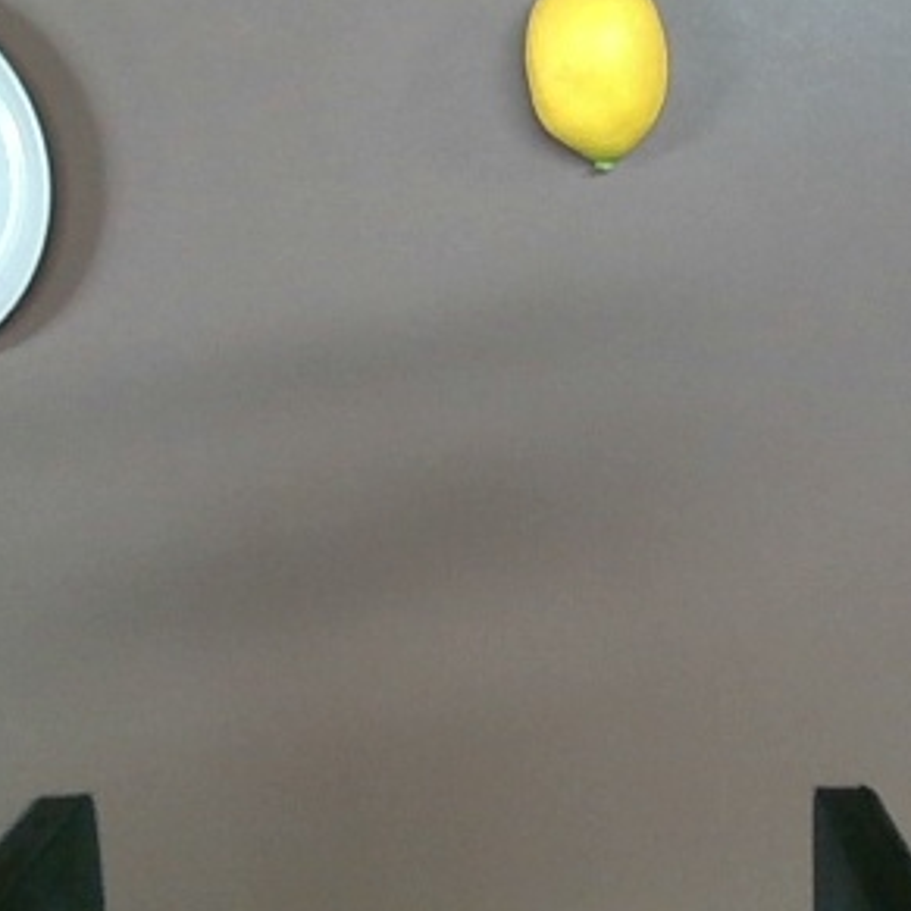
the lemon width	0.076 m
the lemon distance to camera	0.523 m
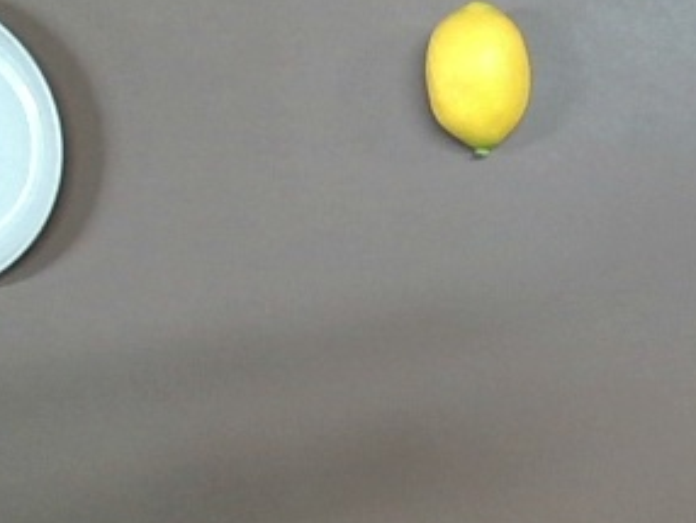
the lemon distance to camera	0.553 m
